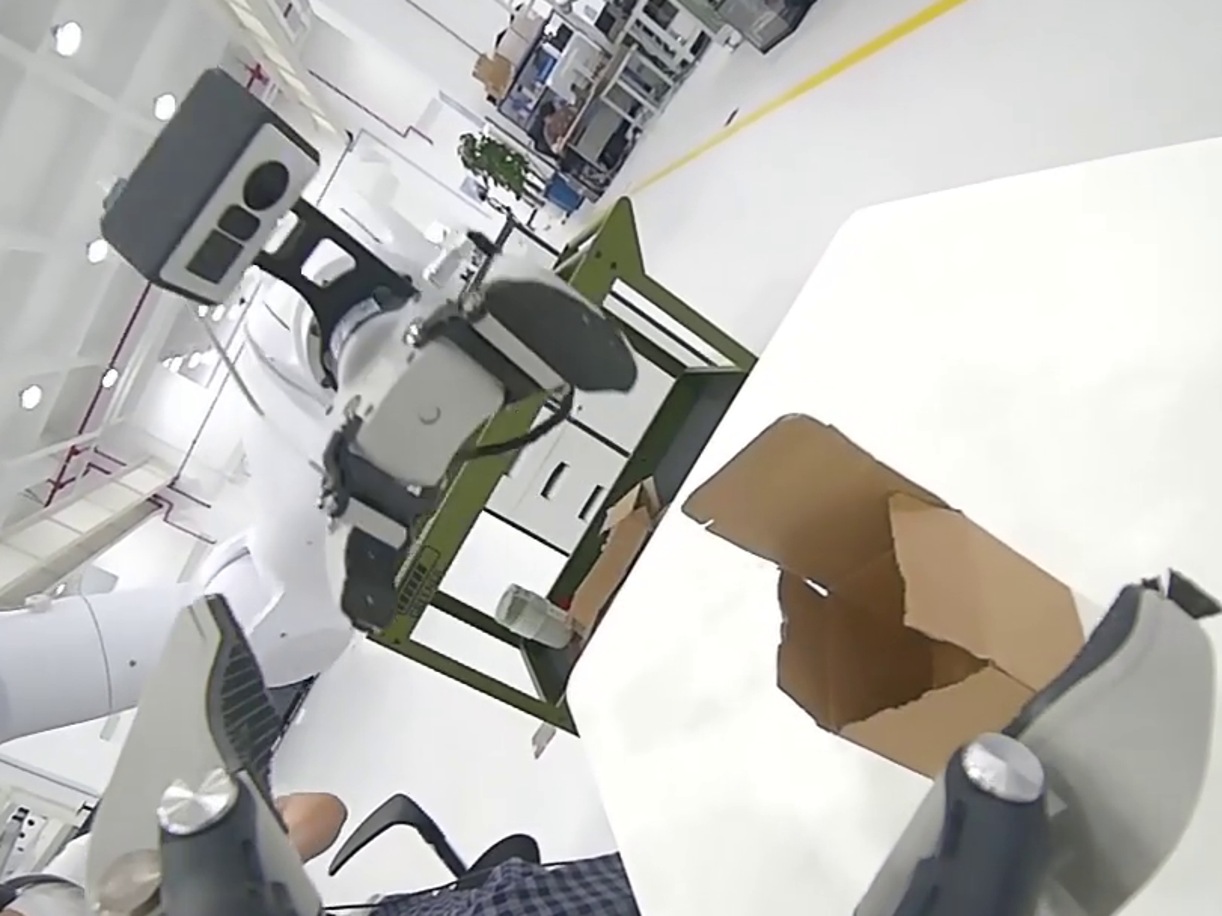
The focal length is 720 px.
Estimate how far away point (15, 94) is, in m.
4.153
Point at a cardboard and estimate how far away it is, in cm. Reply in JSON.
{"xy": [922, 595], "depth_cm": 27.2}
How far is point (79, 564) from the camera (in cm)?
570.9
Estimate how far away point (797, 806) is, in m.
0.435
